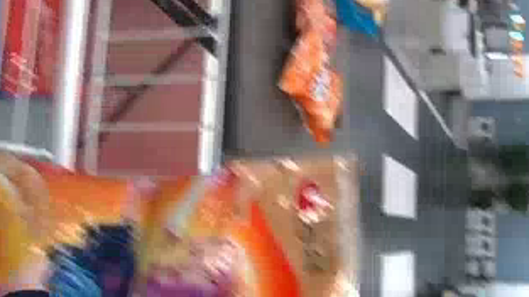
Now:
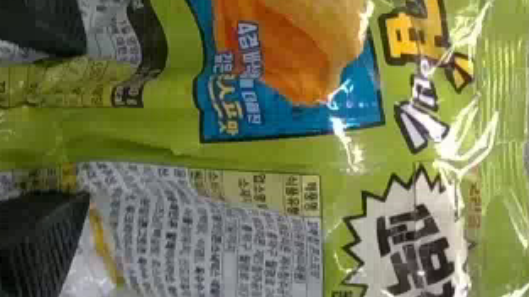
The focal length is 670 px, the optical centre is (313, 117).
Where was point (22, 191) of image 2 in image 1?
out of view
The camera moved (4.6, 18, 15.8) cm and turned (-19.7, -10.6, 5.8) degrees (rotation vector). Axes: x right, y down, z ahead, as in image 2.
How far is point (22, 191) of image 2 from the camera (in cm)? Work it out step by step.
In image 1: out of view, so can't triangulate
Estimated depth ≈ 17.1 cm
